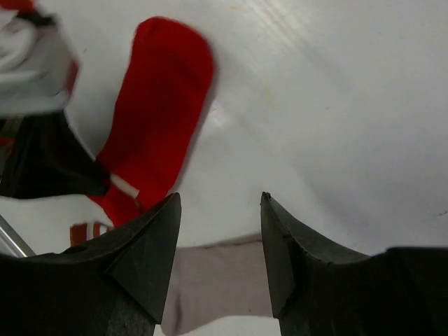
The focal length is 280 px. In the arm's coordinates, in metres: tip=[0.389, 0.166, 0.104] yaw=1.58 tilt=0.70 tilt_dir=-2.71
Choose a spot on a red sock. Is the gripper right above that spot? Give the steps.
Red sock: pixel (166, 82)
Where the gripper would land: (260, 163)
Offset right in the picture ≈ -0.080 m
Offset up in the picture ≈ 0.067 m
Picture right, in the arm's axes = (cos(yaw), sin(yaw)) = (cos(1.58), sin(1.58)) = (-0.009, 1.000)
Picture up, in the arm's axes = (-sin(yaw), cos(yaw)) = (-1.000, -0.009)
Move = offset right * picture right + offset up * picture up = -0.080 * (-0.009, 1.000) + 0.067 * (-1.000, -0.009) = (-0.066, -0.081) m
Target = tip + move = (0.389, 0.166) + (-0.066, -0.081) = (0.323, 0.085) m
Distance to move = sqrt((-0.066)^2 + (-0.081)^2) = 0.104 m
Lined up (within 0.02 m)? 0.104 >= 0.02, so no
